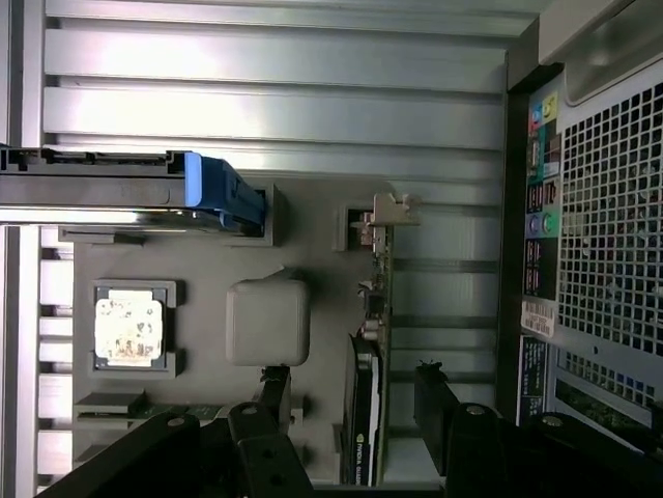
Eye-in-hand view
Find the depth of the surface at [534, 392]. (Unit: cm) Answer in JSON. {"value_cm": 27.2}
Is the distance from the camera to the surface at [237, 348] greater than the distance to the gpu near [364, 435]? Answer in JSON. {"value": false}
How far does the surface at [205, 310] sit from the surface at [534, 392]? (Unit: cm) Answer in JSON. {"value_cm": 22.9}
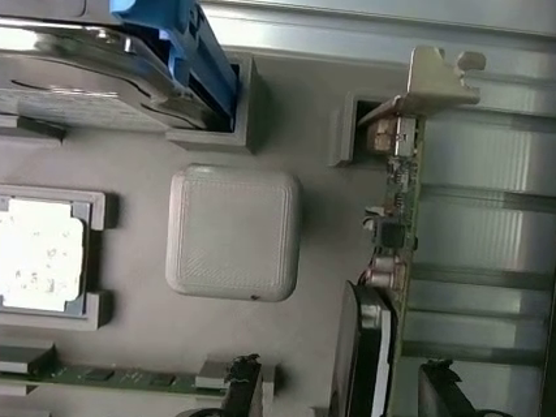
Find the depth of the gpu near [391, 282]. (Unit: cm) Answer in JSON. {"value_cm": 17.6}
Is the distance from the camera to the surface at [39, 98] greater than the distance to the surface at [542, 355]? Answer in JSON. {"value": false}
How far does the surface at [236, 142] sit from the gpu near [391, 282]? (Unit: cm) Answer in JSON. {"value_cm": 8.4}
